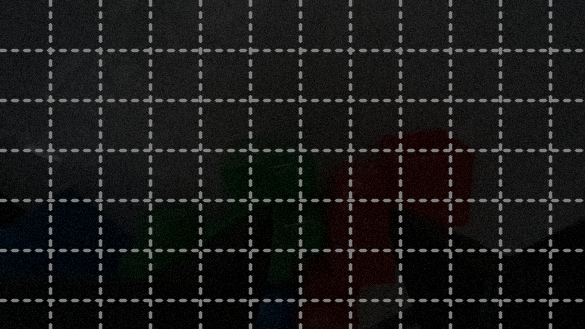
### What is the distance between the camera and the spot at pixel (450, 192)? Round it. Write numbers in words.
thirteen centimetres

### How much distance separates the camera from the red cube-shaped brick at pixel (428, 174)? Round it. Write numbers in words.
thirteen centimetres

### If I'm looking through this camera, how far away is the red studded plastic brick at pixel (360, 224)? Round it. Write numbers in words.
fourteen centimetres

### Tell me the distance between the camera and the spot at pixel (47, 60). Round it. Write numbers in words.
fourteen centimetres

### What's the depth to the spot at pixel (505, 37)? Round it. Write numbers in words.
thirteen centimetres

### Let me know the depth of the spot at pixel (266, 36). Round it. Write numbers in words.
thirteen centimetres

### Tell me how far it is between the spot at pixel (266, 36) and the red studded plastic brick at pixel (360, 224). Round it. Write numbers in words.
ten centimetres

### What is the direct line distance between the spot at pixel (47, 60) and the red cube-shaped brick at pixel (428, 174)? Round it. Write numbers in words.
eighteen centimetres

